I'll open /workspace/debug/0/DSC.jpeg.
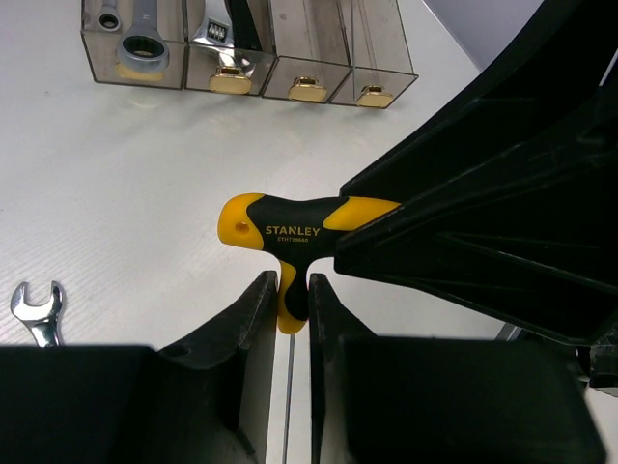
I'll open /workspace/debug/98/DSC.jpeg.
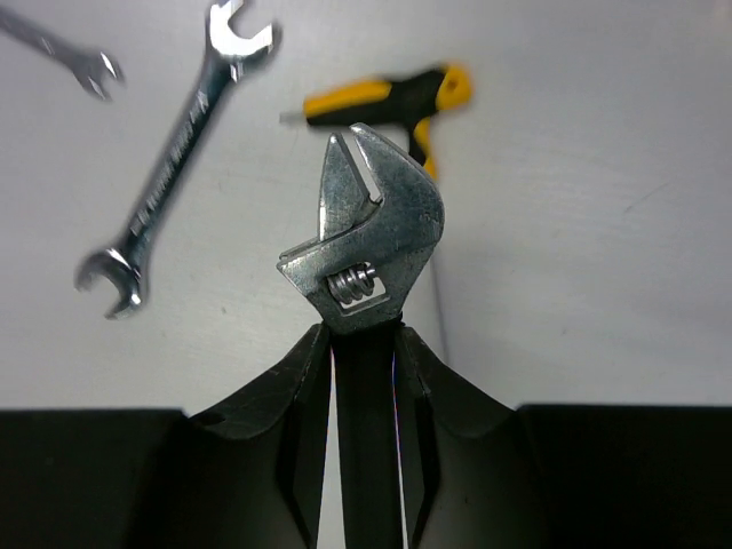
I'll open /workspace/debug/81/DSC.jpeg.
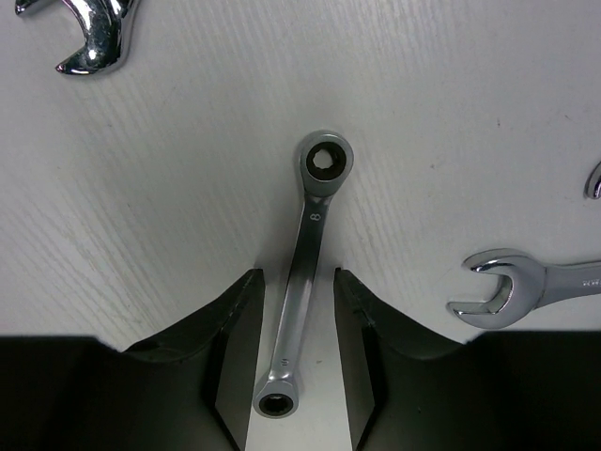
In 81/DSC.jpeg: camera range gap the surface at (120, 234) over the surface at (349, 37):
2.6 centimeters.
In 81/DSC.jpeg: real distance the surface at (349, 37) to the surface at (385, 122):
3.0 centimeters.
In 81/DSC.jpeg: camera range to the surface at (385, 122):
12.5 centimeters.
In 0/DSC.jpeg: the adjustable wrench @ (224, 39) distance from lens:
37.3 centimeters.
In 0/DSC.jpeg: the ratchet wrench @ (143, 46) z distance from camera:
28.2 centimeters.
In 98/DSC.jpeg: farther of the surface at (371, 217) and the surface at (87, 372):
The surface at (87, 372).
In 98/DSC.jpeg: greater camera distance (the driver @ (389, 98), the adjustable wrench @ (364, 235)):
The driver.
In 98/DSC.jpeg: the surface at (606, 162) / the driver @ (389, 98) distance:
10.9 centimeters.
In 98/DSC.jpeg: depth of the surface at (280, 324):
24.6 centimeters.
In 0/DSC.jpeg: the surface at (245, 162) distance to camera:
37.4 centimeters.
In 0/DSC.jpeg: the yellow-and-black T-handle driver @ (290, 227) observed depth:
12.6 centimeters.
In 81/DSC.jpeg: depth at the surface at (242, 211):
13.7 centimeters.
